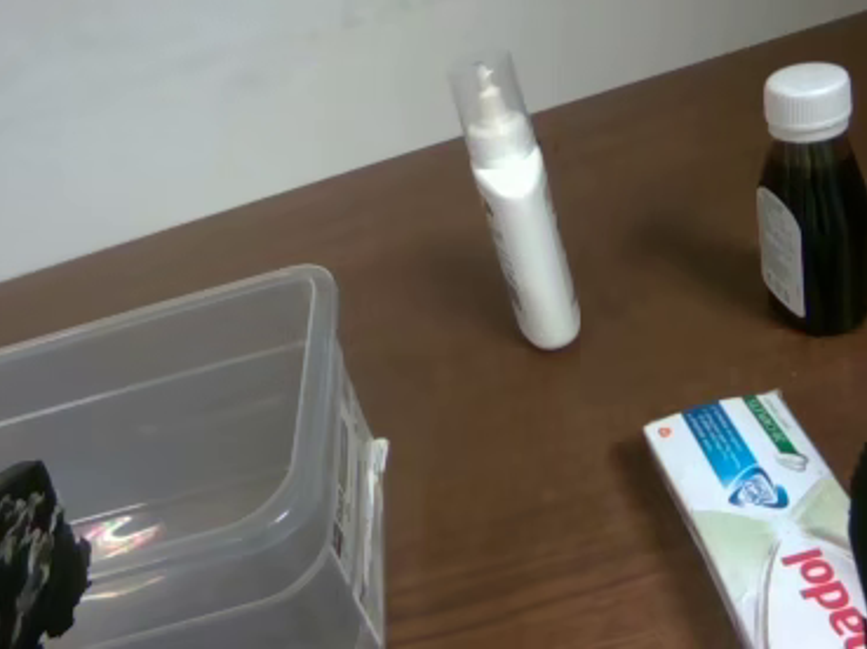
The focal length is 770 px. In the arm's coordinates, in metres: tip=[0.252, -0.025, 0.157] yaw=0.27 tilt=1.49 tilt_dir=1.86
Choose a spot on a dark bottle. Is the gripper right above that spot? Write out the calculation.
Dark bottle: at (814, 193)
Going straight down, the gripper lands: below the image
Error right in the image ≈ 0.130 m
Error up in the image ≈ 0.201 m
Image right, in the arm's axes = (cos(yaw), sin(yaw)) = (cos(0.27), sin(0.27)) = (0.964, 0.267)
Image up, in the arm's axes = (-sin(yaw), cos(yaw)) = (-0.267, 0.964)
Move = error right × image right + error up × image up = 0.130 × (0.964, 0.267) + 0.201 × (-0.267, 0.964) = (0.072, 0.228) m
New position = tip + move = (0.252, -0.025) + (0.072, 0.228) = (0.324, 0.203) m
Distance to move = √(0.072² + 0.228²) = 0.239 m
Lined up (within 0.02 m)? 0.239 ≥ 0.02, so no
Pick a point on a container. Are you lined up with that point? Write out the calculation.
Container: at (182, 410)
Going straight down, the gripper lands: below the image
Error right in the image ≈ -0.148 m
Error up in the image ≈ 0.187 m
Image right, in the arm's axes = (cos(yaw), sin(yaw)) = (cos(0.27), sin(0.27)) = (0.964, 0.267)
Image up, in the arm's axes = (-sin(yaw), cos(yaw)) = (-0.267, 0.964)
Move = error right × image right + error up × image up = -0.148 × (0.964, 0.267) + 0.187 × (-0.267, 0.964) = (-0.193, 0.141) m
New position = tip + move = (0.252, -0.025) + (-0.193, 0.141) = (0.059, 0.116) m
Distance to move = √((-0.193)² + 0.141²) = 0.239 m
Lined up (within 0.02 m)? 0.239 ≥ 0.02, so no
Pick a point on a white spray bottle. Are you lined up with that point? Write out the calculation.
White spray bottle: at (485, 85)
Going straight down, the gripper lands: below the image
Error right in the image ≈ 0.015 m
Error up in the image ≈ 0.257 m
Image right, in the arm's axes = (cos(yaw), sin(yaw)) = (cos(0.27), sin(0.27)) = (0.964, 0.267)
Image up, in the arm's axes = (-sin(yaw), cos(yaw)) = (-0.267, 0.964)
Move = error right × image right + error up × image up = 0.015 × (0.964, 0.267) + 0.257 × (-0.267, 0.964) = (-0.054, 0.252) m
New position = tip + move = (0.252, -0.025) + (-0.054, 0.252) = (0.198, 0.227) m
Distance to move = √((-0.054)² + 0.252²) = 0.258 m
Lined up (within 0.02 m)? 0.258 ≥ 0.02, so no
